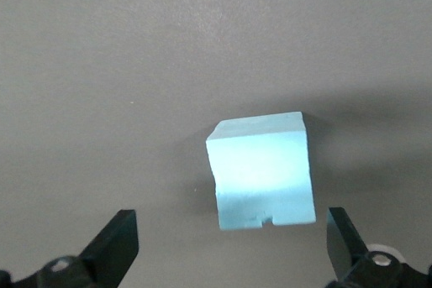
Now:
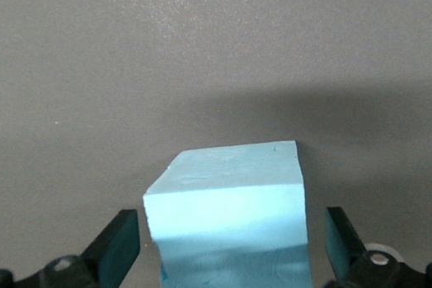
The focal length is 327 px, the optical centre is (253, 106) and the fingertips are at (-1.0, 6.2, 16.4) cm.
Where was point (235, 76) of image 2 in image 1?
[258, 67]
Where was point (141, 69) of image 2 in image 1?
[192, 63]
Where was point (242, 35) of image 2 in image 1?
[262, 38]
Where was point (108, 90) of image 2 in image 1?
[169, 78]
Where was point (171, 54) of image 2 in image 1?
[213, 52]
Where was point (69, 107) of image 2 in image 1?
[141, 91]
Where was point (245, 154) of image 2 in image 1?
[267, 120]
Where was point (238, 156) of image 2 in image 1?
[262, 121]
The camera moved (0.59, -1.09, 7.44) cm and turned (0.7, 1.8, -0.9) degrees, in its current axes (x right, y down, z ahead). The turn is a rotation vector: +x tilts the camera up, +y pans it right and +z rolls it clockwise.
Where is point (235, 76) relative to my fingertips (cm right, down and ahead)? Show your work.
Match in image 1: (258, 67)
Lens distortion: small
Without the rotation = (258, 67) rotated by (-0.7, -1.8, 0.9) degrees = (248, 71)
Parallax in x = 248 - 235 = 13 px
Pixels from centre = 248 - 253 = -5 px
Depth = (focal length * move right - pixels from centre * move ahead) / parallax = (327 * 0.59 - (-5) * 7.44) / 13 = (192.93 - (-37.2)) / 13 = 230.13 / 13 = 17.7 cm
Right of the camera = (x - centre x) * depth / focal length = (235 - 253) * 17.7 / 327 = -1.0 cm
Down from the camera = (y - centre y) * depth / focal length = (76 - 106) * 17.7 / 327 = -1.6 cm
From the fingertips = (right, down, depth) - fingertips = (-1.0, -1.6, 17.7) - (-1.0, 6.2, 16.4) = (0.0, -7.8, 1.3) cm
Would closing now pinch that exact spot? no
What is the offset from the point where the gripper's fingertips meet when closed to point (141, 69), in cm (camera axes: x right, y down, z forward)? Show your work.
Match in image 1: (192, 63)
Lens distortion: small
Without the rotation = (192, 63) rotated by (-0.7, -1.8, 0.9) degrees = (182, 66)
Parallax in x = 182 - 141 = 41 px
Pixels from centre = 182 - 253 = -71 px
Depth = (focal length * move right - pixels from centre * move ahead) / parallax = (327 * 0.59 - (-71) * 7.44) / 41 = (192.93 - (-528.24)) / 41 = 721.17 / 41 = 17.6 cm
Right of the camera = (x - centre x) * depth / focal length = (141 - 253) * 17.6 / 327 = -6.0 cm
Down from the camera = (y - centre y) * depth / focal length = (69 - 106) * 17.6 / 327 = -2.0 cm
From the fingertips = (right, down, depth) - fingertips = (-6.0, -2.0, 17.6) - (-1.0, 6.2, 16.4) = (-5.0, -8.2, 1.2) cm
Would closing now pinch that exact spot? no
